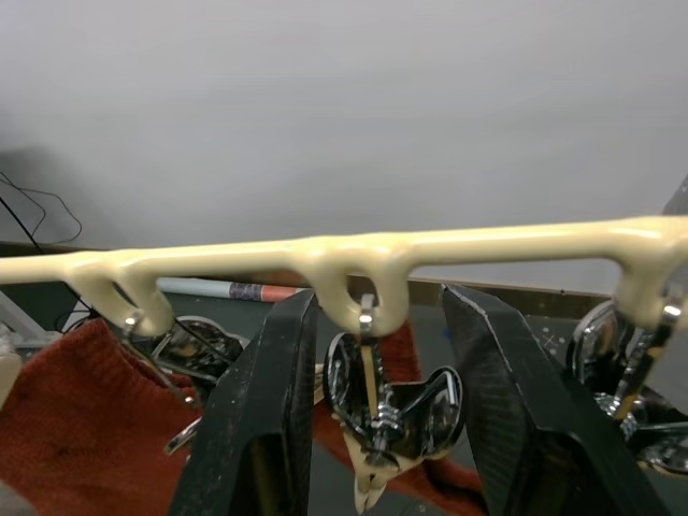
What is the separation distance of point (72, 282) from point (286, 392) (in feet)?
0.181

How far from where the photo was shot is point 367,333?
88 mm

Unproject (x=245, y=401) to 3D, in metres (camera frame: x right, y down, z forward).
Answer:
(-0.015, 0.022, 0.064)

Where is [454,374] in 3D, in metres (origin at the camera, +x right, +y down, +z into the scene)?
(0.024, 0.026, 0.092)

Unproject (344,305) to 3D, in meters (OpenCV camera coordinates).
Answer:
(0.000, 0.010, 0.084)

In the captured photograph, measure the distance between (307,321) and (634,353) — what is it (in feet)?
0.197

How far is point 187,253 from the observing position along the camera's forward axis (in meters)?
0.083

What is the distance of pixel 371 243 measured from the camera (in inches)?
3.10

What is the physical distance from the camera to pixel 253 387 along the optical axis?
0.218ft

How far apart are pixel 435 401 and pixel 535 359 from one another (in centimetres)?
3.9

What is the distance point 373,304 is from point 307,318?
0.015 m

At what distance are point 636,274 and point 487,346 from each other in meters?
0.027

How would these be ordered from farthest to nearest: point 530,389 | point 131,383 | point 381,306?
point 131,383
point 381,306
point 530,389

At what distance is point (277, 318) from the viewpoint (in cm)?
7.8

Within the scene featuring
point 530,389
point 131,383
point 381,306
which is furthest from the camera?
point 131,383

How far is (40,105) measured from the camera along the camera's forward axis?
0.851 m

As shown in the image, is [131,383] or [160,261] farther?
[131,383]

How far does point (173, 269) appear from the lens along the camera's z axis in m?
0.084

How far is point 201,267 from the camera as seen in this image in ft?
0.274

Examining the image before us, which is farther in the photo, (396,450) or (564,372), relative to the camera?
(396,450)

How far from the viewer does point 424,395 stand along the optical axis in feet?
0.339

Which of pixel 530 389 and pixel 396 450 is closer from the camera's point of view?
pixel 530 389
